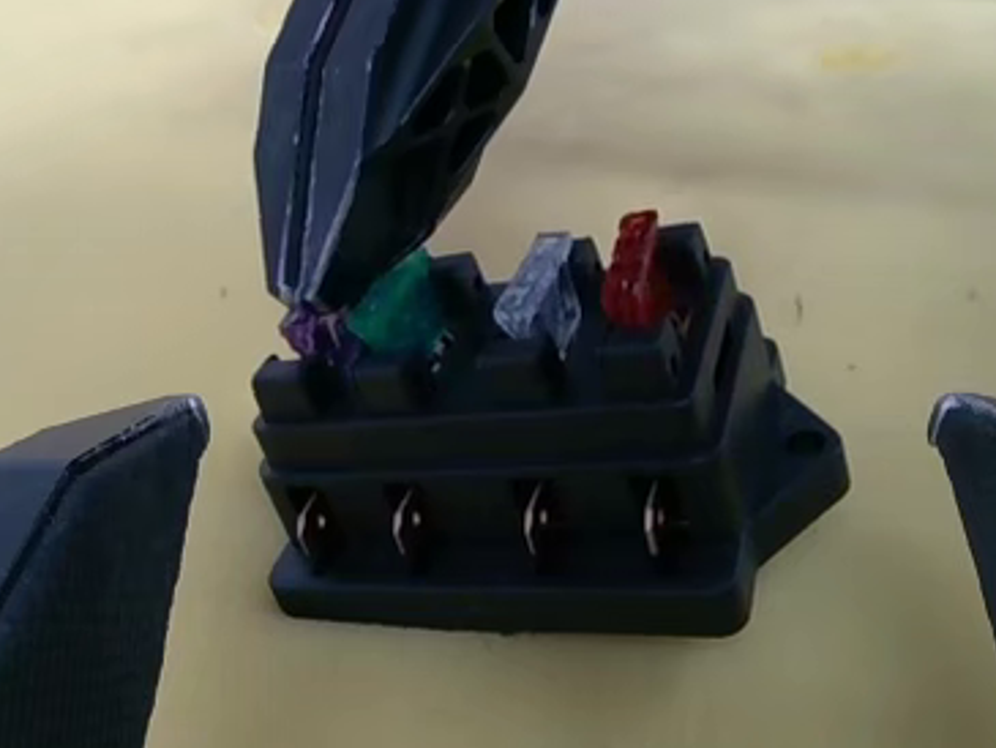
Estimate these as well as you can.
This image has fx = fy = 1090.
the green fuse at x=399, y=320 - width - 0.5 inches
the red fuse at x=637, y=288 depth estimate - 5.2 inches
depth to the black fuse box at x=498, y=487 - 5.4 inches
camera depth of the green fuse at x=399, y=320 - 5.5 inches
